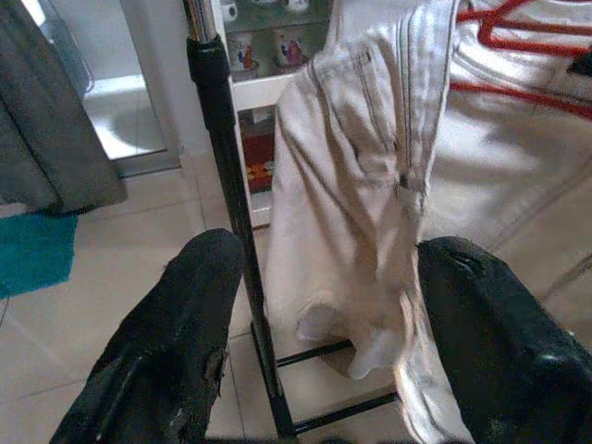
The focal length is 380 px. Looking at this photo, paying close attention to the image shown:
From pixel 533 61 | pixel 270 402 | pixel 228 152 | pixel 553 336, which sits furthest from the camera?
pixel 270 402

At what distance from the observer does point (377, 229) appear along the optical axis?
31.5 centimetres

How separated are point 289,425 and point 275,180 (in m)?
0.62

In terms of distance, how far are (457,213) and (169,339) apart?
0.27 meters

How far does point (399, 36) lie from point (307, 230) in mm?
198

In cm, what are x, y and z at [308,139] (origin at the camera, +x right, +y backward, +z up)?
(0.6, -30.1, 6.9)

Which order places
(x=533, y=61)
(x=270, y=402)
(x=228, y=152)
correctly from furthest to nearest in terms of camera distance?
1. (x=270, y=402)
2. (x=228, y=152)
3. (x=533, y=61)

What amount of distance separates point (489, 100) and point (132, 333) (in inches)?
10.20

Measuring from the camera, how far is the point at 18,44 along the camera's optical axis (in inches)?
32.23

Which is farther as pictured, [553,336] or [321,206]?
[321,206]

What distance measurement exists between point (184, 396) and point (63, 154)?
1.10 meters

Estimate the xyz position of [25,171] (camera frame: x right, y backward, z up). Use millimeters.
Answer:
(-701, -942, 136)

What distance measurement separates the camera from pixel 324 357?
873 mm

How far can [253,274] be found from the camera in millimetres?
473

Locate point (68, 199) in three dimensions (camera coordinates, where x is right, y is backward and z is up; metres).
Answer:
(-0.652, -1.044, 0.072)

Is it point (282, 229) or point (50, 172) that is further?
point (50, 172)

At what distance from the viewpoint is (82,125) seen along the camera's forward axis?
0.95 meters

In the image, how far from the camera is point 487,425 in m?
0.07

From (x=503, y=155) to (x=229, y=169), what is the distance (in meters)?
0.23

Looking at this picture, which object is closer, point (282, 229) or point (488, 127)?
point (488, 127)

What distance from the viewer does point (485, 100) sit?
9.73 inches

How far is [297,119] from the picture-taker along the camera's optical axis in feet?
0.98

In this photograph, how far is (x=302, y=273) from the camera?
1.353 ft
